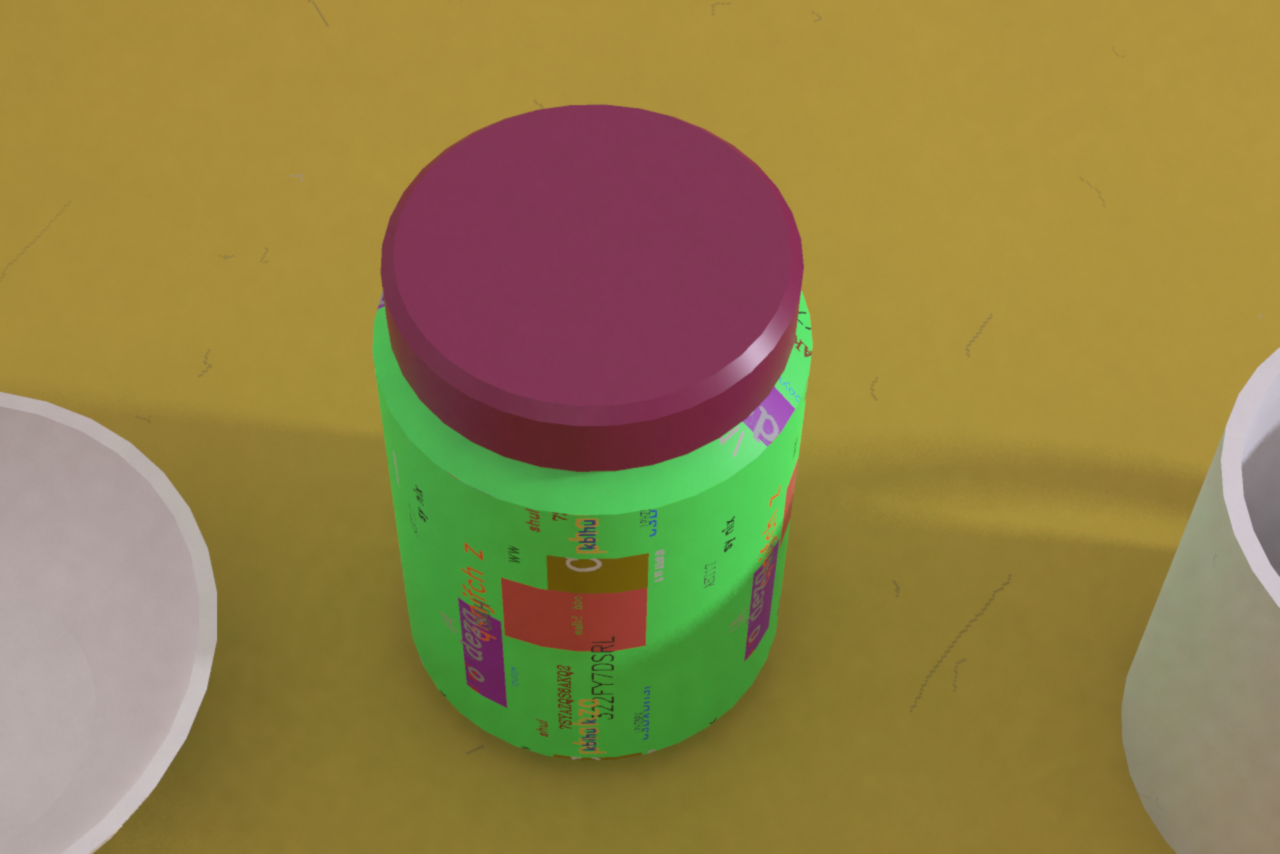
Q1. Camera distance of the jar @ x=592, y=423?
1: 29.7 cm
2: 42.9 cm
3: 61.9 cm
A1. 1

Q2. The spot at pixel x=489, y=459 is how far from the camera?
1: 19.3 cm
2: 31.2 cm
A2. 2

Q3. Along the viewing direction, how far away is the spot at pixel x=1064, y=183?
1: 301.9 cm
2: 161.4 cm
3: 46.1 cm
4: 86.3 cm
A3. 3

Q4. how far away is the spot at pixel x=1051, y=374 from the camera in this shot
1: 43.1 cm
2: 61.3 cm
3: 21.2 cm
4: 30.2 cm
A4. 1

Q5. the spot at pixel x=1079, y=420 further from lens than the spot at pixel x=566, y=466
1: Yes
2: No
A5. 1

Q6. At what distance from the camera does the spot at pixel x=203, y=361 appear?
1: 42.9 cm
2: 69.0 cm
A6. 1

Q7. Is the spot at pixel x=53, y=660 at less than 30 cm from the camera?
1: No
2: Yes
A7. 1

